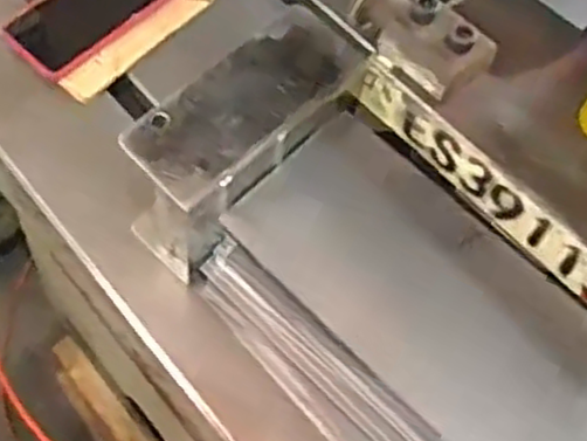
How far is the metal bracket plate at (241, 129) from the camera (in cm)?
58.7
